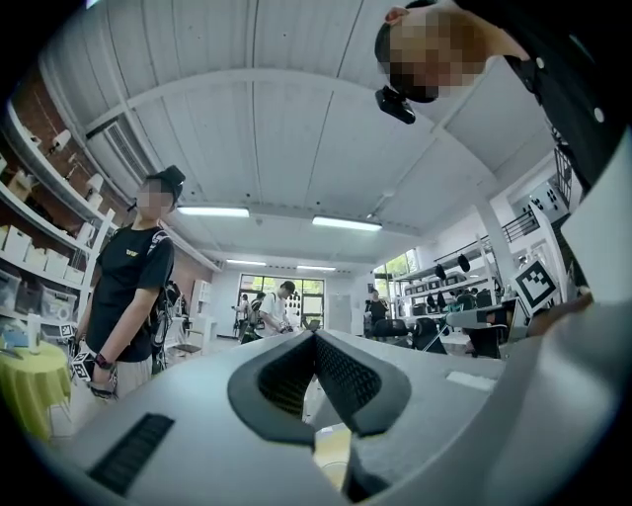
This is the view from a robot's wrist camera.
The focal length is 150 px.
Which is farther from the spot the photo was taken from, point 269,240 or point 283,268?
Point 283,268
Tell me the distance between point 418,288 and point 283,268. Round it.
~15 feet
Report the depth value at point 426,287. Round it.
~9 feet
Does point 413,243 sit beyond the 7 feet mark from the camera?
Yep
Depth of point 432,208 from the viewer? Round it.
~8 feet
Pick the nearer of point 418,288 and point 319,261.
Point 418,288
If you stretched a string from point 269,240 straight to point 413,243, how long would it be? Round it.
~13 feet
